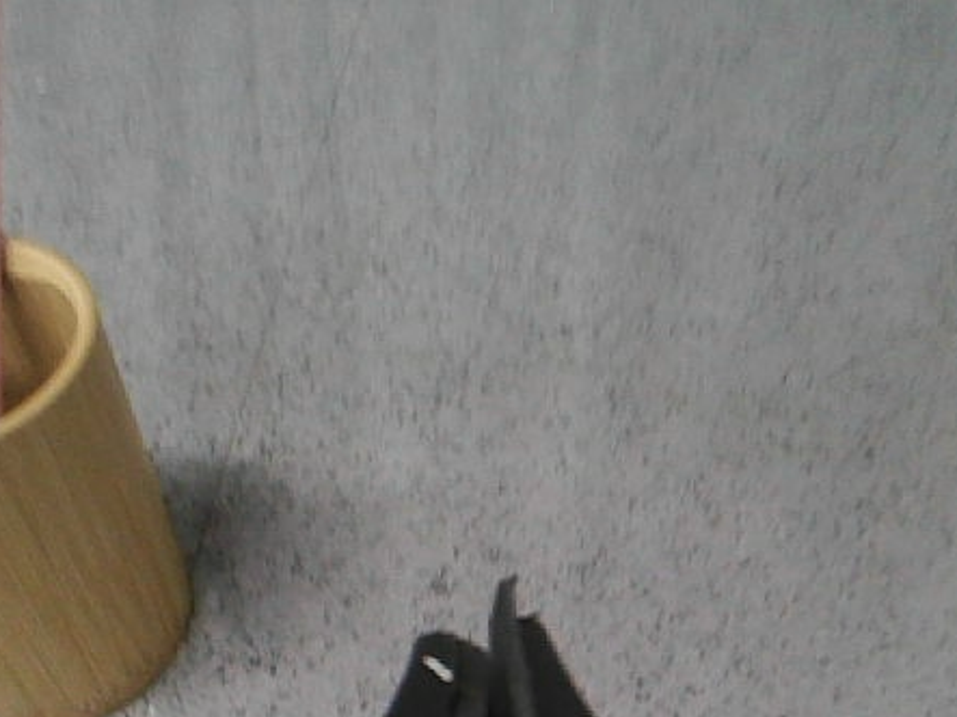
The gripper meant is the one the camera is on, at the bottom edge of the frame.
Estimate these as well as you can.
### How far in the gripper's pointing direction does the cup near column 18, row 553 lie beyond the fingertips?
13.1 centimeters

